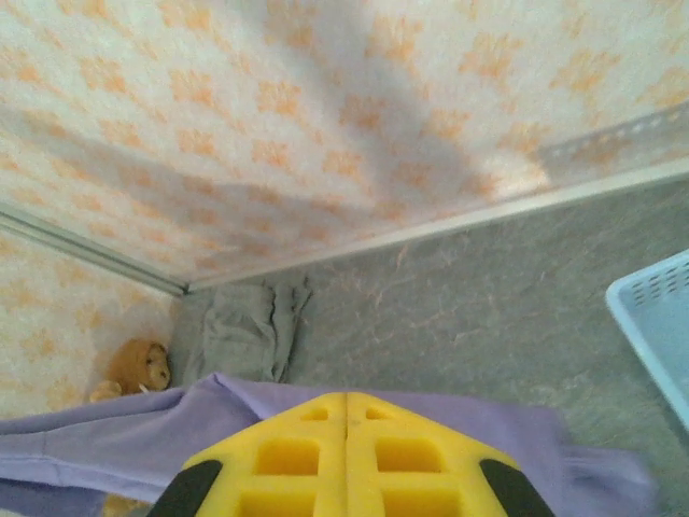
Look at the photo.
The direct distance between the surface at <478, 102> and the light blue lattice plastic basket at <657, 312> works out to 28.1 centimeters.
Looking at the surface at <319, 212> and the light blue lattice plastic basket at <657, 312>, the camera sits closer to the light blue lattice plastic basket at <657, 312>.
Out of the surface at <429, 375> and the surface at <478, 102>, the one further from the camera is the surface at <429, 375>.
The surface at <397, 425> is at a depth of 7.4 centimeters.
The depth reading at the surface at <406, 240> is 64.6 centimeters.
